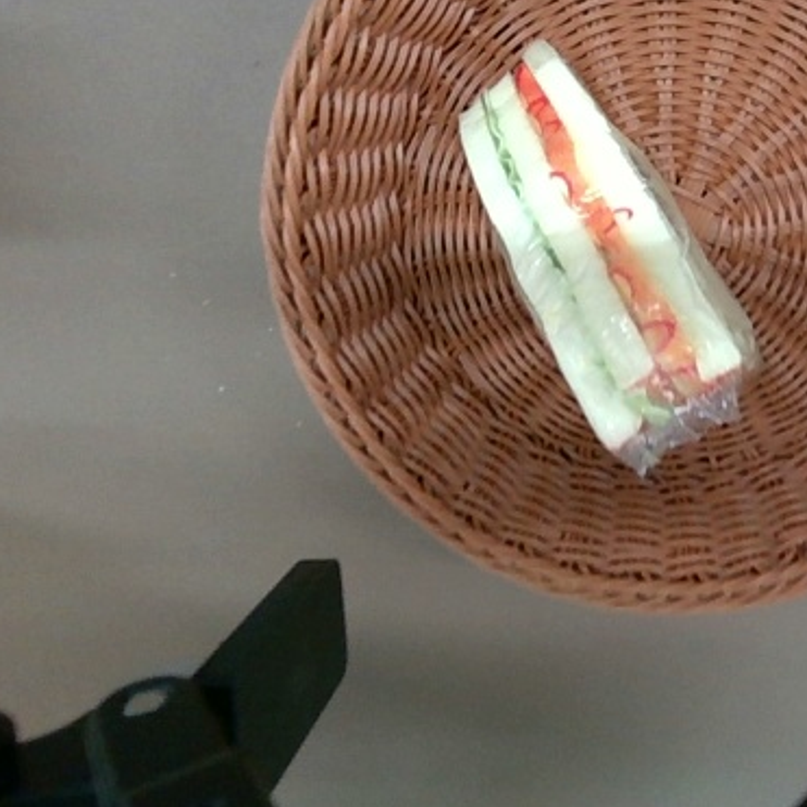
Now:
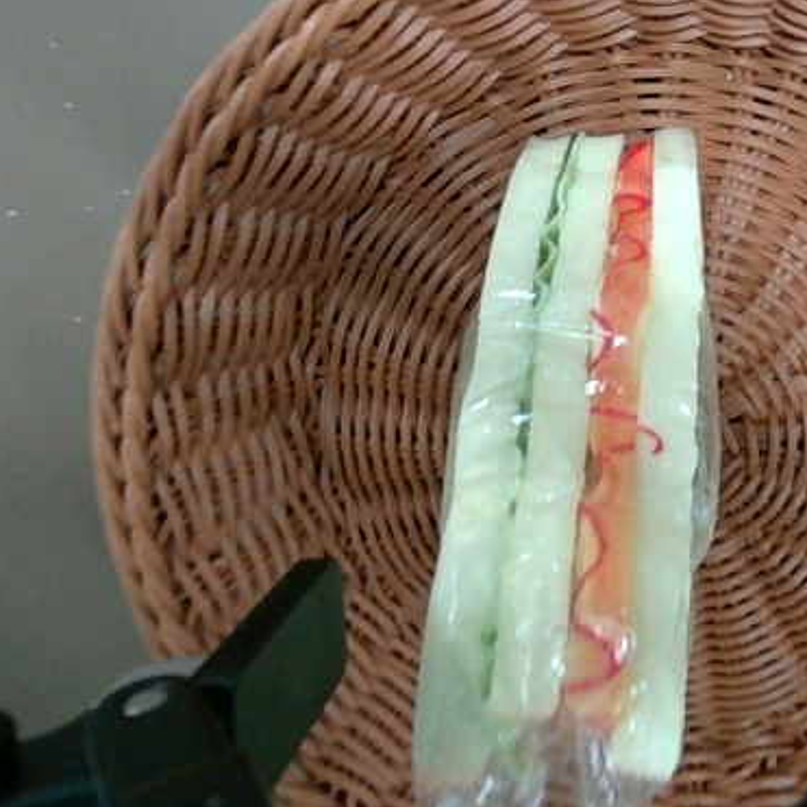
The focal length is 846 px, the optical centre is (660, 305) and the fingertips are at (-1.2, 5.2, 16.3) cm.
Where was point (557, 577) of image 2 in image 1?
[619, 312]
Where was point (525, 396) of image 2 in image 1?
[543, 242]
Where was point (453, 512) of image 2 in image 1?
[544, 323]
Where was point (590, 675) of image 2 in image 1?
[662, 341]
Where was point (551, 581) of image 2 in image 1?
[617, 316]
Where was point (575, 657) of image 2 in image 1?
[651, 339]
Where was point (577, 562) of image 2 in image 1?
[624, 297]
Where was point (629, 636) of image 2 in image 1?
[669, 308]
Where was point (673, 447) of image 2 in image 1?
[638, 209]
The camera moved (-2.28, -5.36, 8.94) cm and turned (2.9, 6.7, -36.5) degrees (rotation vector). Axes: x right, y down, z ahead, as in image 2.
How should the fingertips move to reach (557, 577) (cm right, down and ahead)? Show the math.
In image 1: (619, 312)
Lens distortion: small
Without the rotation = (619, 312) rotated by (-2.9, -6.7, 36.5) degrees = (516, 296)
Shift in y = 296 − 577 = -281 px
Pixels from centre = 296 − 305 = -9 px
Depth = (focal length × move down − pixels from centre × move ahead) ÷ shift = (846 × (-5.36) − (-9) × 8.94) ÷ (-281) = (-4534.56 − (-80.46)) ÷ (-281) = -4454.1 ÷ (-281) = 15.9 cm
Right of the camera = (x − centre x) × depth ÷ focal length = (557 − 660) × 15.9 ÷ 846 = -1.9 cm
Down from the camera = (y − centre y) × depth ÷ focal length = (577 − 305) × 15.9 ÷ 846 = 5.1 cm
Offset = (right, down, depth) − fingertips = (-1.9, 5.1, 15.9) − (-1.2, 5.2, 16.3) = (-0.7, -0.1, -0.4) cm
If I closed now, would that point be between the fingertips? yes
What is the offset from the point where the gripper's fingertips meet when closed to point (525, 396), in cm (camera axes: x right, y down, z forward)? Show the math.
In image 1: (543, 242)
Lens distortion: small
Without the rotation = (543, 242) rotated by (-2.9, -6.7, 36.5) degrees = (496, 192)
Shift in y = 192 − 396 = -204 px
Pixels from centre = 192 − 305 = -113 px
Depth = (focal length × move down − pixels from centre × move ahead) ÷ shift = (846 × (-5.36) − (-113) × 8.94) ÷ (-204) = (-4534.56 − (-1010.22)) ÷ (-204) = -3524.34 ÷ (-204) = 17.3 cm
Right of the camera = (x − centre x) × depth ÷ focal length = (525 − 660) × 17.3 ÷ 846 = -2.8 cm
Down from the camera = (y − centre y) × depth ÷ focal length = (396 − 305) × 17.3 ÷ 846 = 1.9 cm
Offset = (right, down, depth) − fingertips = (-2.8, 1.9, 17.3) − (-1.2, 5.2, 16.3) = (-1.6, -3.3, 1.0) cm
If I closed now, would that point be between the fingertips? no
